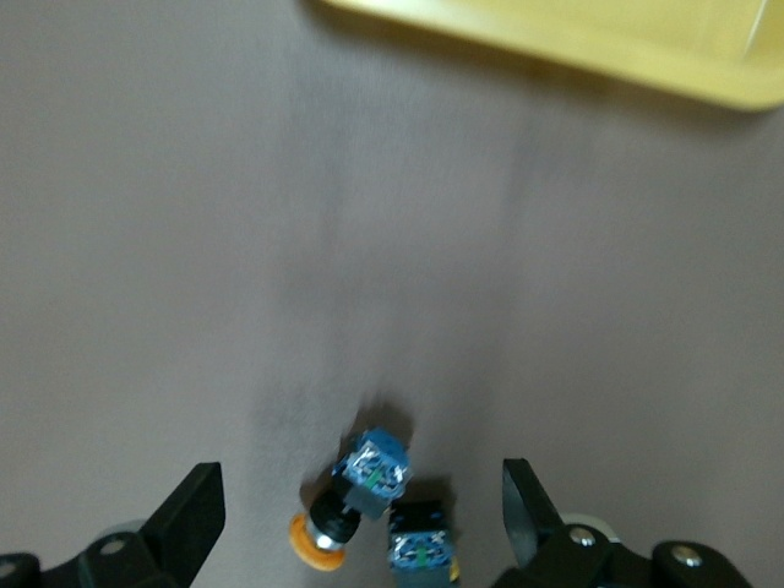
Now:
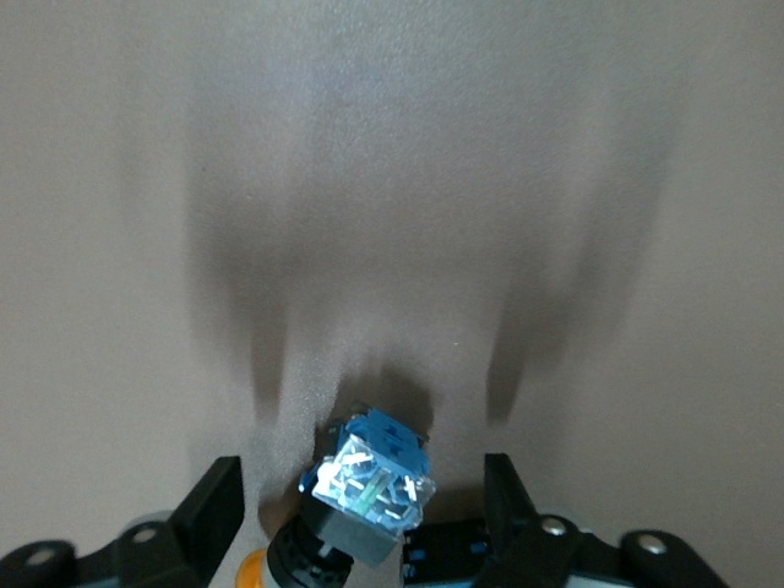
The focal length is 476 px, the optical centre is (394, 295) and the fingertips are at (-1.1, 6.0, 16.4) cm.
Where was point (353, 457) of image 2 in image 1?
[367, 454]
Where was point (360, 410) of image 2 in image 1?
[370, 428]
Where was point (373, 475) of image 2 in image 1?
[377, 465]
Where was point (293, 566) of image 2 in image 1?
[327, 518]
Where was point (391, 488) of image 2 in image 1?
[387, 473]
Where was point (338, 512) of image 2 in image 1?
[356, 486]
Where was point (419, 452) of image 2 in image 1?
[403, 455]
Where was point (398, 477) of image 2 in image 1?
[392, 467]
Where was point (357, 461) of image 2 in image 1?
[369, 456]
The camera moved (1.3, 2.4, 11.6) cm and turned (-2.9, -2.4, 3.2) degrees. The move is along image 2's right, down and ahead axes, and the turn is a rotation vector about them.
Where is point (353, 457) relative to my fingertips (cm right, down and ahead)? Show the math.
Same point in image 1: (367, 454)
Lens distortion: small
With the camera's turn undone = (367, 454) rotated by (2.9, 2.4, -3.2) degrees = (395, 428)
Shift in x = 395 - 353 = 42 px
Pixels from centre = 395 - 394 = 1 px
Depth = (focal length · move right - pixels from centre · move ahead) / shift = (476 · 1.3 - 1 · 11.6) / 42 = (618.8 - 11.6) / 42 = 607.2 / 42 = 14.5 cm
Right of the camera = (x - centre x) · depth / focal length = (353 - 394) · 14.5 / 476 = -1.2 cm
Down from the camera = (y - centre y) · depth / focal length = (457 - 295) · 14.5 / 476 = 4.9 cm
Offset = (right, down, depth) - fingertips = (-1.2, 4.9, 14.5) - (-1.1, 6.0, 16.4) = (-0.1, -1.1, -1.9) cm
Between the fingers? maybe
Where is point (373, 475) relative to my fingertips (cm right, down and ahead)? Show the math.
Same point in image 1: (377, 465)
Lens distortion: small
With the camera's turn undone = (377, 465) rotated by (2.9, 2.4, -3.2) degrees = (406, 438)
Shift in y = 438 - 475 = -37 px
Pixels from centre = 438 - 295 = 143 px
Depth = (focal length · move down - pixels from centre · move ahead) / shift = (476 · 2.4 - 143 · 11.6) / (-37) = (1142.4 - 1658.8) / (-37) = -516.4 / (-37) = 14.0 cm
Right of the camera = (x - centre x) · depth / focal length = (373 - 394) · 14.0 / 476 = -0.6 cm
Down from the camera = (y - centre y) · depth / focal length = (475 - 295) · 14.0 / 476 = 5.3 cm
Offset = (right, down, depth) - fingertips = (-0.6, 5.3, 14.0) - (-1.1, 6.0, 16.4) = (0.5, -0.7, -2.4) cm
Between the fingers? yes
